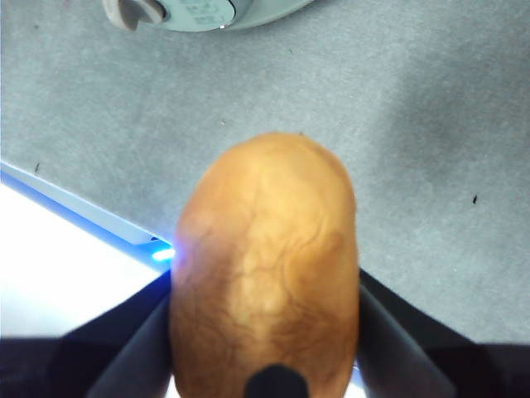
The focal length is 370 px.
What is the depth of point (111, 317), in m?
0.09
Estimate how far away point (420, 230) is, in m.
0.27
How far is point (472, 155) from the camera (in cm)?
25.5
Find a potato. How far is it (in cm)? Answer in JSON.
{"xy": [266, 215], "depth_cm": 8.7}
